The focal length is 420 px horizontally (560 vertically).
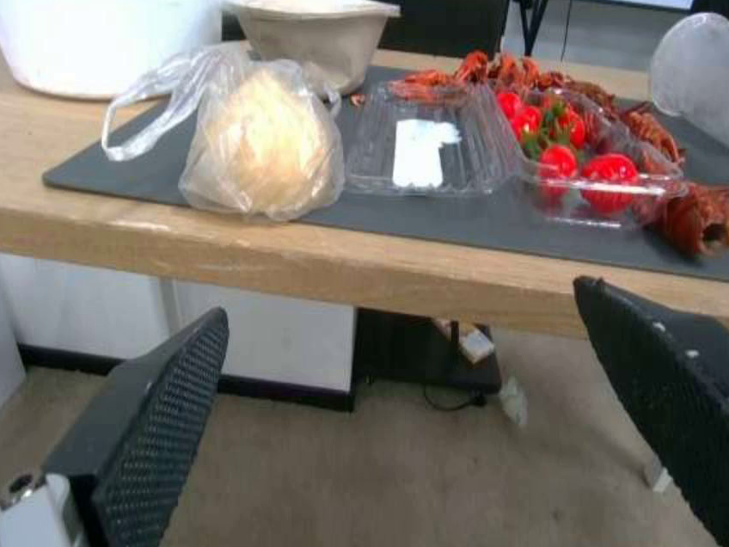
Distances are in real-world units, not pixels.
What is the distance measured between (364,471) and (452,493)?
215 millimetres

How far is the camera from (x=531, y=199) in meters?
0.258

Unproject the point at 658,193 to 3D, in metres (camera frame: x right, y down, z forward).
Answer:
(0.168, -0.035, 0.237)

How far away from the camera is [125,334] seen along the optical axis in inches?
41.95

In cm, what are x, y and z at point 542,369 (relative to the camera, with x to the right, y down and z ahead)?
(56.8, 23.1, 133.5)

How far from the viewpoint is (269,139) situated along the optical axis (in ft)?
0.728

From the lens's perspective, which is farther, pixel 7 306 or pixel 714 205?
pixel 7 306

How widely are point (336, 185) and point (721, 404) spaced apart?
20.6cm

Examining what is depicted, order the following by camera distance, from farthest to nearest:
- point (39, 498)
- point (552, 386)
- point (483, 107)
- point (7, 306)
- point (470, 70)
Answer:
point (552, 386) → point (7, 306) → point (470, 70) → point (483, 107) → point (39, 498)

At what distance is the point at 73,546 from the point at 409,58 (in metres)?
0.653

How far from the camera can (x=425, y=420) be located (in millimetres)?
1147

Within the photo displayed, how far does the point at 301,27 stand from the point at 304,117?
0.147 metres

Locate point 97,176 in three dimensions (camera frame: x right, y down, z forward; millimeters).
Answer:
(-164, -45, 254)

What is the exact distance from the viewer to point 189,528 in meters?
0.888

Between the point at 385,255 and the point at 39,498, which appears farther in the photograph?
the point at 385,255

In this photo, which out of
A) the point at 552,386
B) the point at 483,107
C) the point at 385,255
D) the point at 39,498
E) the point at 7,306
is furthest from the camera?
the point at 552,386

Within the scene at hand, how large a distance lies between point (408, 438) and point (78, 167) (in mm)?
967

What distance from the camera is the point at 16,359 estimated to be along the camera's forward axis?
1.060 m

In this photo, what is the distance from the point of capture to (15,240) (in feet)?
0.769

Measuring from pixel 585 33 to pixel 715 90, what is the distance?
98.11 inches

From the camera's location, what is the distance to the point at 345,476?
1.006 meters

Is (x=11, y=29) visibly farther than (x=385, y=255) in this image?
Yes

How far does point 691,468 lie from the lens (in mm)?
78
